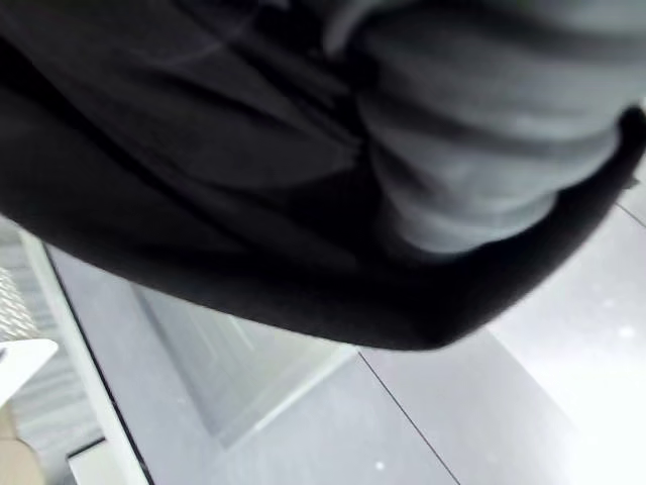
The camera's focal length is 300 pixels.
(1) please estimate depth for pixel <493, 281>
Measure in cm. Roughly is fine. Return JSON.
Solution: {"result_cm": 8}
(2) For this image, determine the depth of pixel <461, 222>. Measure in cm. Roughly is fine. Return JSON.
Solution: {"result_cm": 6}
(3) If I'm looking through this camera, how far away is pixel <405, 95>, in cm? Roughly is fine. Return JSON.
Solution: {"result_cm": 5}
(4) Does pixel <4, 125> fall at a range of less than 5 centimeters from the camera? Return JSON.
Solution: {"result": false}
